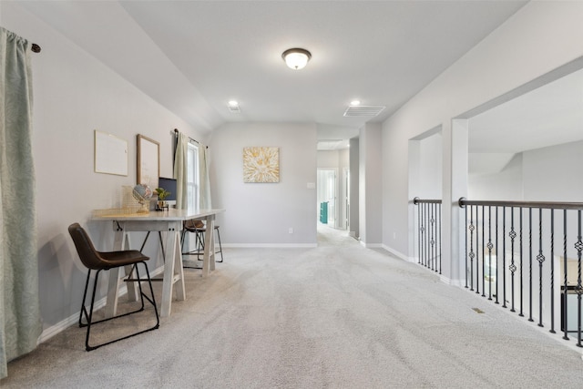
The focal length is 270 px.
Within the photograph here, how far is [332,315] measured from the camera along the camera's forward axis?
2.30 metres

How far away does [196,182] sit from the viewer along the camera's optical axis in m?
5.06

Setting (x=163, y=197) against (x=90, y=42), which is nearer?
(x=90, y=42)

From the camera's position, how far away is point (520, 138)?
20.1 ft

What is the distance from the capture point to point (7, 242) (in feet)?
5.26

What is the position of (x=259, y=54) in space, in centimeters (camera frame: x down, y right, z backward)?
(-148, -34, -281)

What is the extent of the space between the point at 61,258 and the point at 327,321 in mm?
2162

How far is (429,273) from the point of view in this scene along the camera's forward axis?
356 centimetres

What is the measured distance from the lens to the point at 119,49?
2.41 metres

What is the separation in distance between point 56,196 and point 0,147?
1.90 feet

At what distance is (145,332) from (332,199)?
26.4 ft

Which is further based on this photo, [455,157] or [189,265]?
[189,265]

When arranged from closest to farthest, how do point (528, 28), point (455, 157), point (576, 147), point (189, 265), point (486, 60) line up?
1. point (528, 28)
2. point (486, 60)
3. point (455, 157)
4. point (189, 265)
5. point (576, 147)

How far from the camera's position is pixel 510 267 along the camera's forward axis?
248 centimetres

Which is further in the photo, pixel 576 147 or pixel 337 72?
pixel 576 147

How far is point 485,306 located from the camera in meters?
2.51

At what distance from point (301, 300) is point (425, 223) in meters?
2.73

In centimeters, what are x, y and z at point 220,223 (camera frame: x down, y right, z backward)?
(60, -145, -545)

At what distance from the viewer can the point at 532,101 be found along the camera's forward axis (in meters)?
3.81

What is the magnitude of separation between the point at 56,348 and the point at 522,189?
1009 cm

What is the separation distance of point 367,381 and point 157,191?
9.42 ft

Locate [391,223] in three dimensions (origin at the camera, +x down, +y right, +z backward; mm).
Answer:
(544, 1863, -4953)

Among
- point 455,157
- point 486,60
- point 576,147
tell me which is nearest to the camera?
point 486,60
